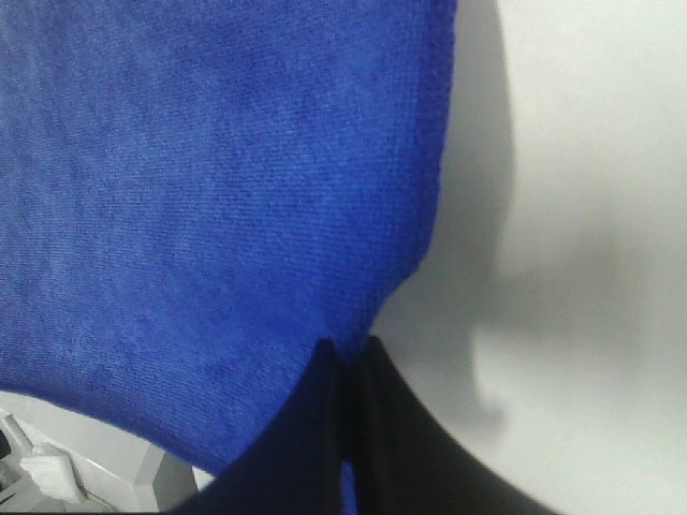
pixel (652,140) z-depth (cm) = 10.1
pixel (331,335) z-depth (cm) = 13.3
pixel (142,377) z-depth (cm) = 16.7
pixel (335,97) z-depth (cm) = 12.5
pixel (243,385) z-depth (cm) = 15.0
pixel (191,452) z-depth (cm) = 16.0
